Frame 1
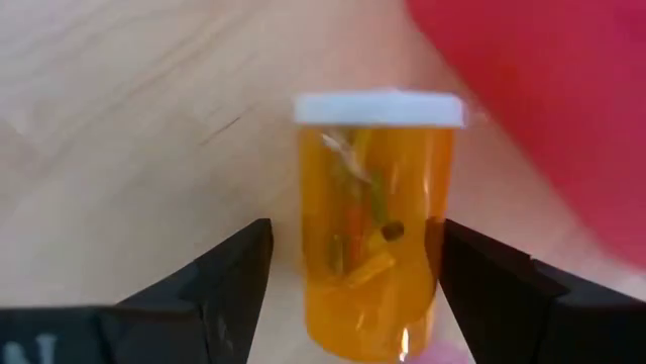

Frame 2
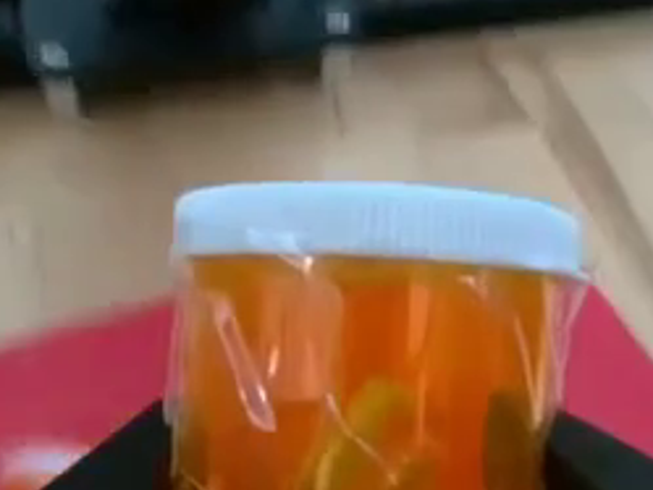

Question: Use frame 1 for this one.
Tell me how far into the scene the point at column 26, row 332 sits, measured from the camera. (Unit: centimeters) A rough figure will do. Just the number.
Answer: 3

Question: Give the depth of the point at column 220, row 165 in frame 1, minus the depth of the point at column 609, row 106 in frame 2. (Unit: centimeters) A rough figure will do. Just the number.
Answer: -24

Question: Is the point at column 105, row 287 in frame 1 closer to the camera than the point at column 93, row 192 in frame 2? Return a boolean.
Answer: true

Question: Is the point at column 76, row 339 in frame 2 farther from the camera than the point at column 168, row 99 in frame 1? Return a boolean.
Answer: true

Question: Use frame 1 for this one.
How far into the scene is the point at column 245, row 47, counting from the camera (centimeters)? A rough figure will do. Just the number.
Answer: 10

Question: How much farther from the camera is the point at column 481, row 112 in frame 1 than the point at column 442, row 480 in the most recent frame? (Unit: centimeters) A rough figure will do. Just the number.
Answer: 4

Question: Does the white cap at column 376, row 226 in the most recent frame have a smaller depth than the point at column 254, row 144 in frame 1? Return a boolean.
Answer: true

